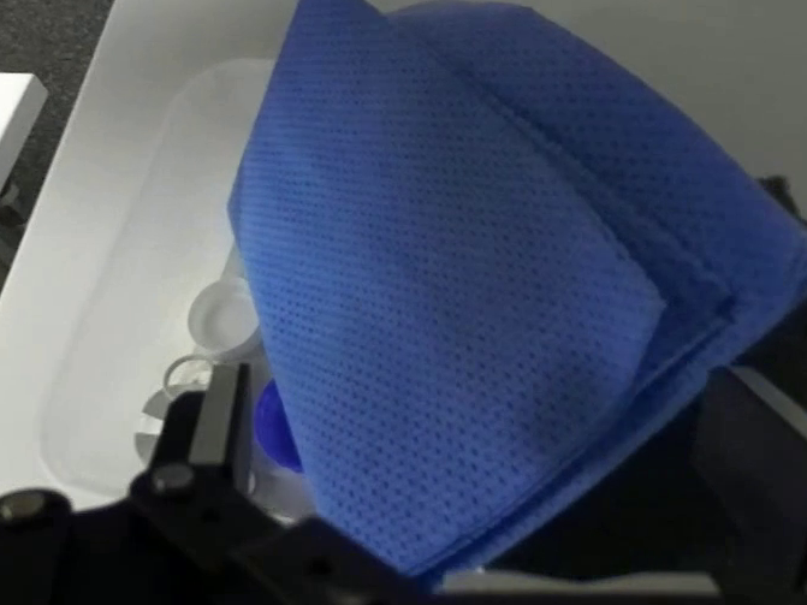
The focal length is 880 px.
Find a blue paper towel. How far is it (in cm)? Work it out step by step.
Location: (494, 213)
Edges: (288, 416), (621, 68)
Size in the image = √((621 - 288)² + (416 - 68)²) = 482 px
Real size ≈ 13.1 cm
Depth = focal length · real size / size in the image = 880 · 13.1 / 482 = 23.9 cm
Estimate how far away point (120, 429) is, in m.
0.321
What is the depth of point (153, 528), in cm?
10.8
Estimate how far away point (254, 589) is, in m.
0.092
